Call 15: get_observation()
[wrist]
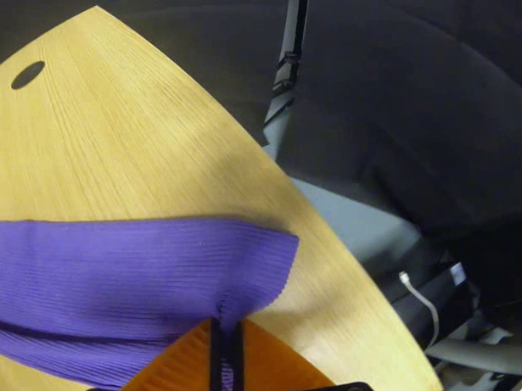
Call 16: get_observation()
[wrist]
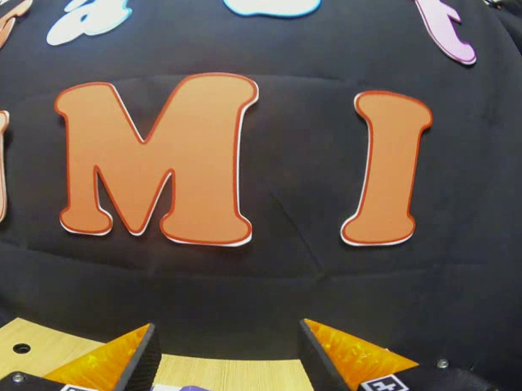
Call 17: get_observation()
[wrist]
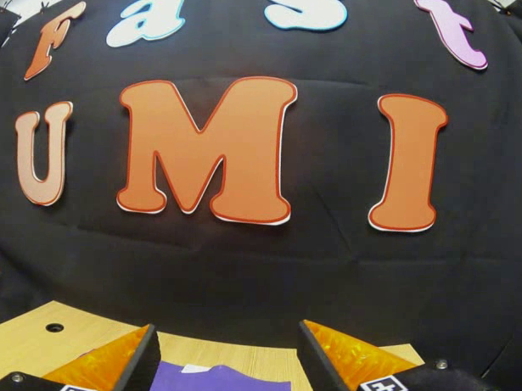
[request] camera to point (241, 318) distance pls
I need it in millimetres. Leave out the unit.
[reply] 565
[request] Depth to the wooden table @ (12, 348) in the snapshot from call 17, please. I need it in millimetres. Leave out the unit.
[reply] 320
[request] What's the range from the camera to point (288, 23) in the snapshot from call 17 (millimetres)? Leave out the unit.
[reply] 440
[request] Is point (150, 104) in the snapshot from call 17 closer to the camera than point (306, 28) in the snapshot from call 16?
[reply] No
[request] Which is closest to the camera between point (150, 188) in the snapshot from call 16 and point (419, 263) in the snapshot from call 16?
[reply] point (150, 188) in the snapshot from call 16
